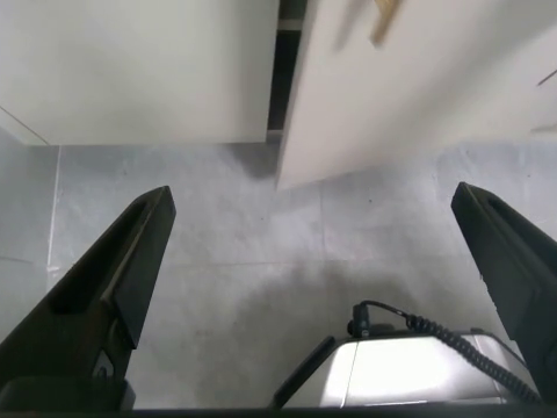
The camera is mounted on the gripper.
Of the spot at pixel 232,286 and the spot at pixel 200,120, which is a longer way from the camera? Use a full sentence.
Of the spot at pixel 232,286 and the spot at pixel 200,120, the one farther from the camera is the spot at pixel 232,286.
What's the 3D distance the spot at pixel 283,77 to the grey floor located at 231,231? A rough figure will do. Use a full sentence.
The straight-line distance between the spot at pixel 283,77 and the grey floor located at 231,231 is 36 cm.
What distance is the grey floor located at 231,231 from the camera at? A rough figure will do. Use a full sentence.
The grey floor located at 231,231 lies at roughly 79 cm from the camera.
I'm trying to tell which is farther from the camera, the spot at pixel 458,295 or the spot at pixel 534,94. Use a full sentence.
Comparing the spot at pixel 458,295 with the spot at pixel 534,94, the object at greater depth is the spot at pixel 458,295.
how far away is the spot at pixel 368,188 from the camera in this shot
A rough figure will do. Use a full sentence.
Seen from the camera, the spot at pixel 368,188 lies at a depth of 84 cm.
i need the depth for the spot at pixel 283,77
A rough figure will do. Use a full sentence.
In this image, the depth of the spot at pixel 283,77 is roughly 54 cm.
